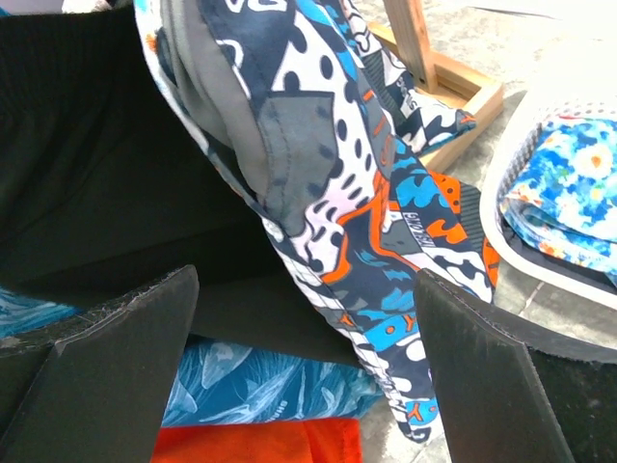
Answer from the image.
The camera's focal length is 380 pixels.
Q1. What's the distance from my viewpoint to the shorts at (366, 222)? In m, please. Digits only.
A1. 0.250

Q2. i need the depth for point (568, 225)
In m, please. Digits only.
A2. 0.367

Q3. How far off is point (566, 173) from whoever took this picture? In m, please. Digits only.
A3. 0.365

